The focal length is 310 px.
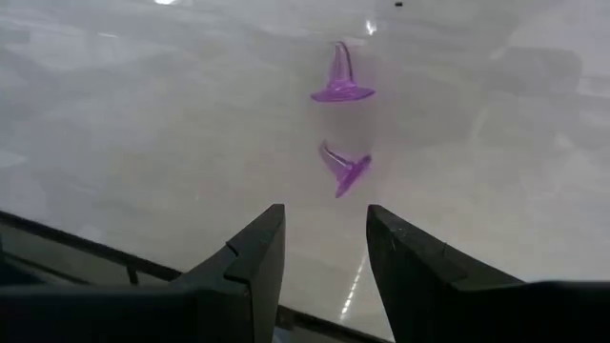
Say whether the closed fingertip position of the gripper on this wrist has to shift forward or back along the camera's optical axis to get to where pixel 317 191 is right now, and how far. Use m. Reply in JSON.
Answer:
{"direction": "forward", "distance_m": 0.040}

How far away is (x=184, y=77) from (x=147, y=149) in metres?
0.053

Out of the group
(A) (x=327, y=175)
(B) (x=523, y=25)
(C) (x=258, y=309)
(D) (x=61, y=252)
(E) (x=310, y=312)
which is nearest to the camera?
(C) (x=258, y=309)

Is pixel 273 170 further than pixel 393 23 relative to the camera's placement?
Yes

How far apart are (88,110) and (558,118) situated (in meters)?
0.217

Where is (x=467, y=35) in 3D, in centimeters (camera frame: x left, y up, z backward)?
(-5.4, 4.5, -10.2)

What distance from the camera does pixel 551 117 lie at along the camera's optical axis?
0.106 metres

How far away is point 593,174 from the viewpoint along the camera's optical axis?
11.1 centimetres

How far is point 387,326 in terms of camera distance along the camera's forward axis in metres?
0.182

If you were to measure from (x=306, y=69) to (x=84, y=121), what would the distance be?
13.6 cm

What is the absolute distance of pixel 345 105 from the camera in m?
0.125

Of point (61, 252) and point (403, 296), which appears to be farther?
point (61, 252)

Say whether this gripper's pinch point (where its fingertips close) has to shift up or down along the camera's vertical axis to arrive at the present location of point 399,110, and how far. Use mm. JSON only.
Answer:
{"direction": "up", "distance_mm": 42}

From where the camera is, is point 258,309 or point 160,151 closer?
point 258,309

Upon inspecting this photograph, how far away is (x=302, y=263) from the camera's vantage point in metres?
0.177

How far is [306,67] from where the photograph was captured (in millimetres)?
123

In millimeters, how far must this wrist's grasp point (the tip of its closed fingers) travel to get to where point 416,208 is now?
49

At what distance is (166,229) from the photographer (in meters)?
0.200

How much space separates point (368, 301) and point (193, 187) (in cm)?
11.8

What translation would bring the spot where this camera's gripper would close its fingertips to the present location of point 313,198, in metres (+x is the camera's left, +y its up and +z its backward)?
(0.006, 0.005, -0.044)

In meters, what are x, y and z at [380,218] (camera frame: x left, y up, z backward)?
(-0.023, -0.014, -0.093)

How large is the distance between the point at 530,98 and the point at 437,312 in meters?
0.084

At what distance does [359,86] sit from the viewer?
0.394 feet

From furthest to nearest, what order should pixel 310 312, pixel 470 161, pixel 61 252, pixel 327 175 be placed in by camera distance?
pixel 61 252 → pixel 310 312 → pixel 327 175 → pixel 470 161

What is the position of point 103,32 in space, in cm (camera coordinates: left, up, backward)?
(9.3, 6.5, -14.3)

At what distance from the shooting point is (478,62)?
104 millimetres

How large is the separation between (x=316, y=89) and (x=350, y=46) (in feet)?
0.068
